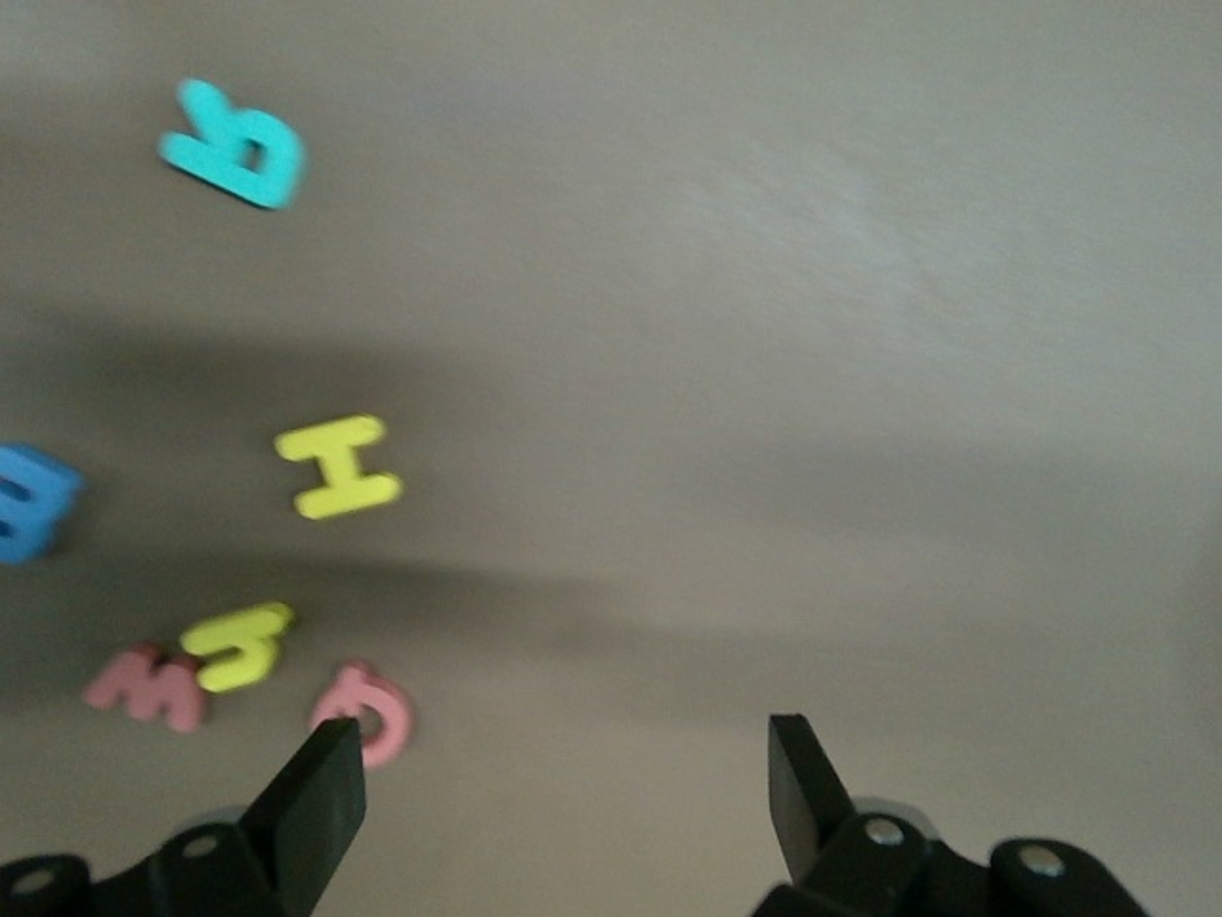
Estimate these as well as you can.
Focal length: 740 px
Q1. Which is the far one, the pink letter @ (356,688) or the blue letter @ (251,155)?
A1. the pink letter

